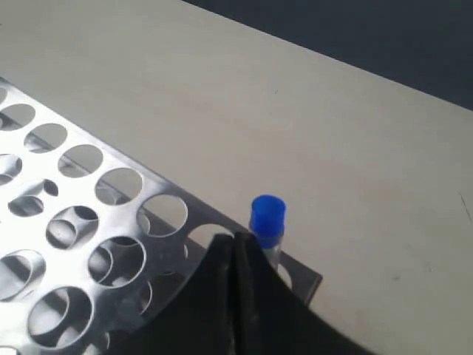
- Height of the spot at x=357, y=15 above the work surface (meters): 0.048
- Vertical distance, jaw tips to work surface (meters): 0.109
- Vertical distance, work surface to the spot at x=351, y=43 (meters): 0.019
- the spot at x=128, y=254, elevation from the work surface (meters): 0.080
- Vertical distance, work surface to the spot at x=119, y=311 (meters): 0.085
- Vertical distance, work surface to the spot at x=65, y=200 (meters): 0.085
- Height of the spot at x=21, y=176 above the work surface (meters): 0.085
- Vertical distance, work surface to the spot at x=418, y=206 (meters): 0.000
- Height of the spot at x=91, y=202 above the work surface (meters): 0.086
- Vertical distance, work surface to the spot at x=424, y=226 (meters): 0.000
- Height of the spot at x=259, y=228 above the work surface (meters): 0.117
